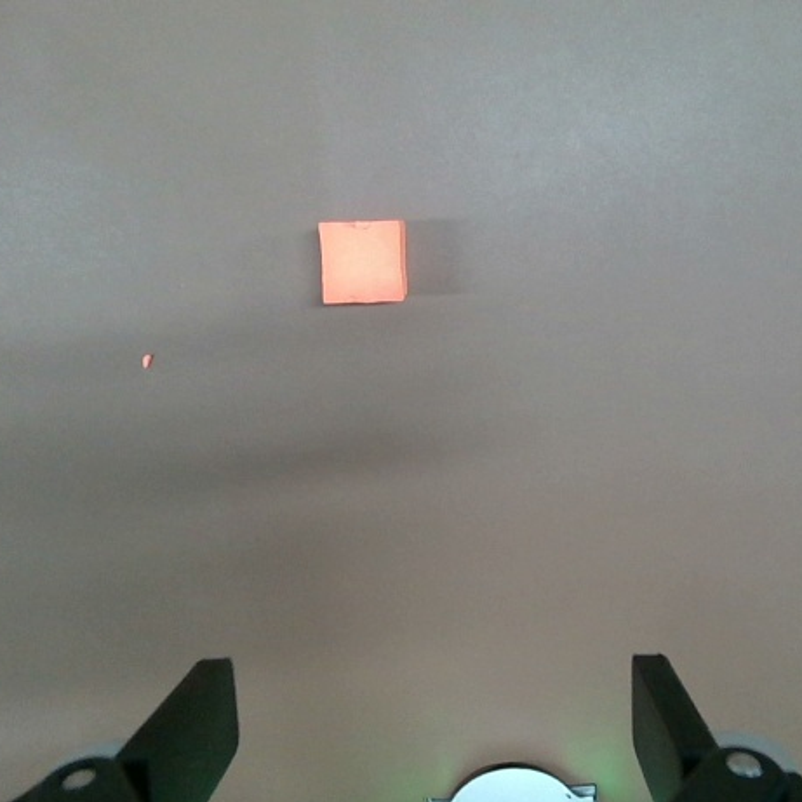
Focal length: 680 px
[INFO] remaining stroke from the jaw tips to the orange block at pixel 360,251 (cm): 37
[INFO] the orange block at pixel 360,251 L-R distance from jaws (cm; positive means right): -8
